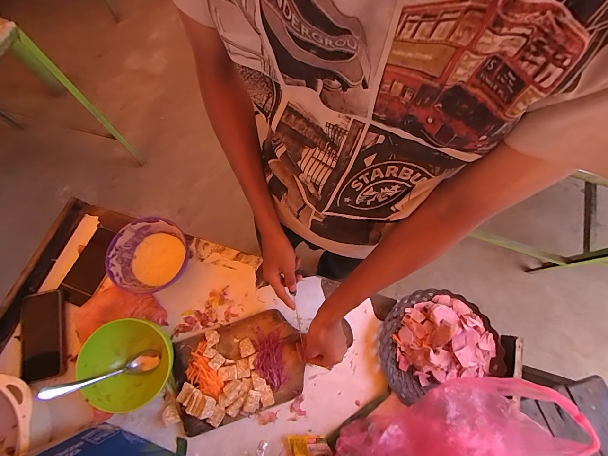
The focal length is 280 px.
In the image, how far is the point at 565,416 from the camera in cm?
73.2

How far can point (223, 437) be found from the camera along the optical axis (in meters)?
0.513

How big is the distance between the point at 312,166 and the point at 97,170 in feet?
4.966

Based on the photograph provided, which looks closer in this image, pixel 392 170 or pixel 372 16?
pixel 372 16

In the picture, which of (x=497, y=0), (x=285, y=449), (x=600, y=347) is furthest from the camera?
(x=600, y=347)

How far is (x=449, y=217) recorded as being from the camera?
30.4 cm

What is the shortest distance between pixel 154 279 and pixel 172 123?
1374 mm

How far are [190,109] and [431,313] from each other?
1.730m

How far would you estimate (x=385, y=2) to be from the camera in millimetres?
152

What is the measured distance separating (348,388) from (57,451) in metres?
0.466

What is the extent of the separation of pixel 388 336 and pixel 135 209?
1.309 metres

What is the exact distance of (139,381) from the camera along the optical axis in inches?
20.73

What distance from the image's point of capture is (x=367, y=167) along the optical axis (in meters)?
0.291

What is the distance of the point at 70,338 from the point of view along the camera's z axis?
0.555 m

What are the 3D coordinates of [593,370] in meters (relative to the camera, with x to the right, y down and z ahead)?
(1.204, 0.591, 1.158)

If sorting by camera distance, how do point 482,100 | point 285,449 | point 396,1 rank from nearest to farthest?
point 396,1
point 482,100
point 285,449

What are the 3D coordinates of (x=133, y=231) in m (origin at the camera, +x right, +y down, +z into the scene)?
(-0.351, 0.007, 0.574)

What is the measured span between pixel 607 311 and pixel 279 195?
168.1 centimetres

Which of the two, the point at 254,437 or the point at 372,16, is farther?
the point at 254,437

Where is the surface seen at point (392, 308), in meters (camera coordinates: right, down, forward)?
(0.183, 0.165, 0.573)

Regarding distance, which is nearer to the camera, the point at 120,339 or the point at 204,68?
the point at 204,68

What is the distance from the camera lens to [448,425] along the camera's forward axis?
0.437 meters

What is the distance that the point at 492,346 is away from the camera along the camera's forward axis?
544 mm
